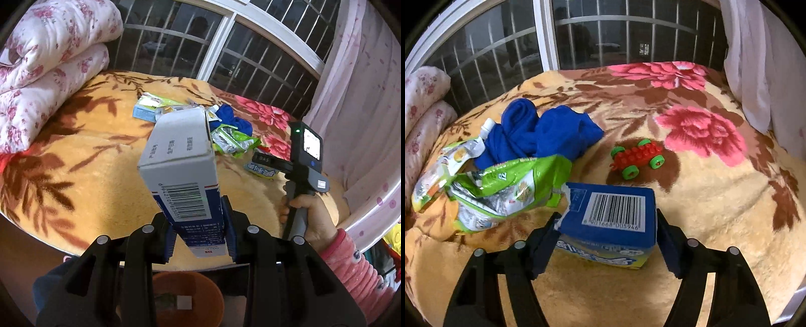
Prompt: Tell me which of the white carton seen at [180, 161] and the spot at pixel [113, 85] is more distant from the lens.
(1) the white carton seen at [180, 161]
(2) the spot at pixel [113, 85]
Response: (2)

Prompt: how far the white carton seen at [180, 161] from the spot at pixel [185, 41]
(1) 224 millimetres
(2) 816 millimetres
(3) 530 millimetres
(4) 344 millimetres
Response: (2)

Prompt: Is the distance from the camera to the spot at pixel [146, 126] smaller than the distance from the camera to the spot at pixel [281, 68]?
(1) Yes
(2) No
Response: (1)

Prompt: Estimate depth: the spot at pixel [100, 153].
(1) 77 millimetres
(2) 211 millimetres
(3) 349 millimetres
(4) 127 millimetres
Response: (2)

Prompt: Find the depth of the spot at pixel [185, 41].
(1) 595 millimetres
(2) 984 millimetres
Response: (1)

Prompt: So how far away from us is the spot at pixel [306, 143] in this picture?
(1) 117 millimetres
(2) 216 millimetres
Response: (2)

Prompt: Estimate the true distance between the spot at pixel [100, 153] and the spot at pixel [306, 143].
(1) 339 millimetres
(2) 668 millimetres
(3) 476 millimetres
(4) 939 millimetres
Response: (1)

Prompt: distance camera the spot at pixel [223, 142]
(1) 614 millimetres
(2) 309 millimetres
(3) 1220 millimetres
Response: (2)

